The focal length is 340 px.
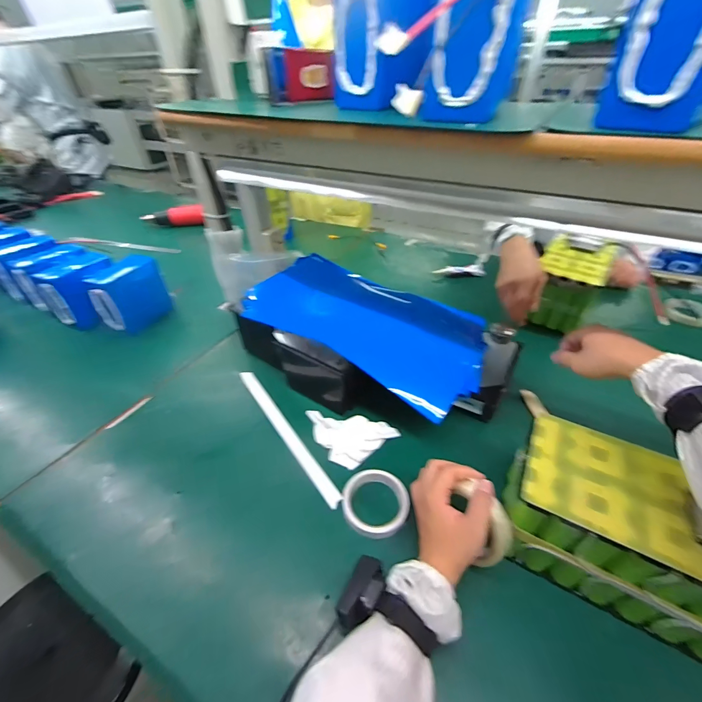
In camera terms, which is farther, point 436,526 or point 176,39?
point 176,39

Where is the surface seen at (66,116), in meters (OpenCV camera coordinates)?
(-1.615, -1.331, 1.901)

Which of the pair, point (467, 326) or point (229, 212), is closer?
point (467, 326)

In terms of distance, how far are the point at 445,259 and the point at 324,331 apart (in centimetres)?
56.5

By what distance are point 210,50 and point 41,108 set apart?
2058mm

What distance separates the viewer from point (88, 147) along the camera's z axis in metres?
2.07

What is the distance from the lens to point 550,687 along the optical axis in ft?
1.25

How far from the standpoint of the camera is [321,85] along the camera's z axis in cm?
53.4

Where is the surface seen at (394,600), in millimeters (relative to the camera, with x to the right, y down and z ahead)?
(47, 270, 363)

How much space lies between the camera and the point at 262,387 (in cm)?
66.9

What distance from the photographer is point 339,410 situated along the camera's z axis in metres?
0.64

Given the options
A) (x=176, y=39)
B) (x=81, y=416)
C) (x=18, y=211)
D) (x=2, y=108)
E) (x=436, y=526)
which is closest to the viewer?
(x=436, y=526)

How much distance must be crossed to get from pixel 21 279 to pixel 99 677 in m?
0.88

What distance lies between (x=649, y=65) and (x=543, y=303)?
546 mm

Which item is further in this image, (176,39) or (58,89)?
(58,89)

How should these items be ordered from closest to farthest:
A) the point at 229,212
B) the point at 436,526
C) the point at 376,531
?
the point at 436,526, the point at 376,531, the point at 229,212

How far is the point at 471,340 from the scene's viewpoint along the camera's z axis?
0.62 meters

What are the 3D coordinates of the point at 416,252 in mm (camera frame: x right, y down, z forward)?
(212, -319, 1082)

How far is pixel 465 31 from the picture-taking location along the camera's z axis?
312mm

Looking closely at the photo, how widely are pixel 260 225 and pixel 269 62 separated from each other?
288mm

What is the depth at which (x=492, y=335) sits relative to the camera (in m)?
0.61

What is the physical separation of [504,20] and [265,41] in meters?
0.44

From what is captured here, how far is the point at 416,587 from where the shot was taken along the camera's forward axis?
345 millimetres
